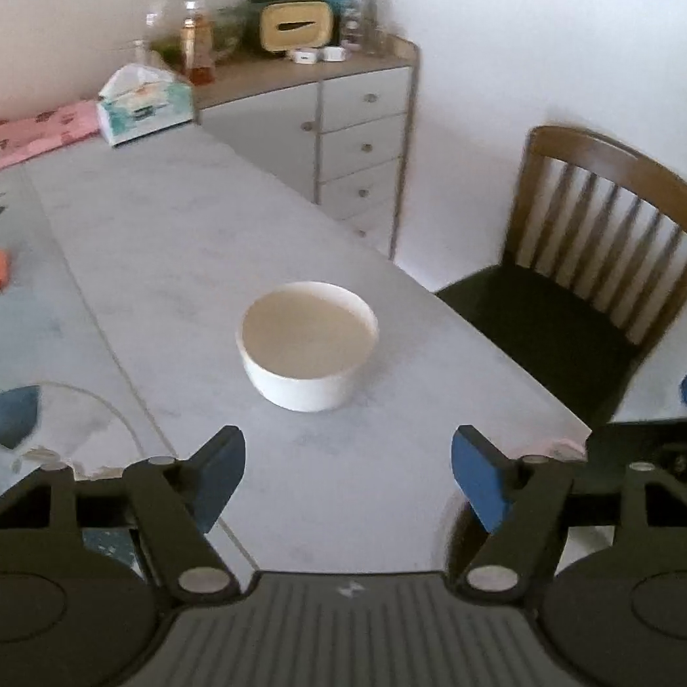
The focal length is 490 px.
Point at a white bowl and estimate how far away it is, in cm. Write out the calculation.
Position in the image: (309, 344)
Edge pixels: (271, 402), (335, 285)
Size in the image = √((335 − 271)² + (402 − 285)²) = 133 px
True size ≈ 11.9 cm
Depth = focal length × true size / size in the image = 490 × 11.9 / 133 = 43.8 cm
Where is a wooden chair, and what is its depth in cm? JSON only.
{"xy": [604, 262], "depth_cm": 98.4}
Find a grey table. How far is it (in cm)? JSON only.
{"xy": [197, 222], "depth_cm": 60.6}
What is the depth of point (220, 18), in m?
0.98
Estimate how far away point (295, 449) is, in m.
0.39
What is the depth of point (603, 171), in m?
0.87
